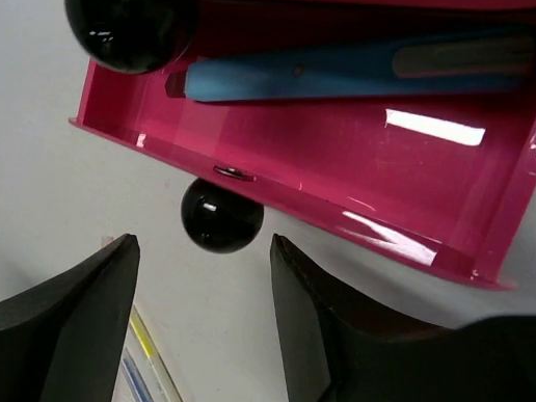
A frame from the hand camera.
From the end effector fingertips to the blue pen at [136, 383] it is 21 cm.
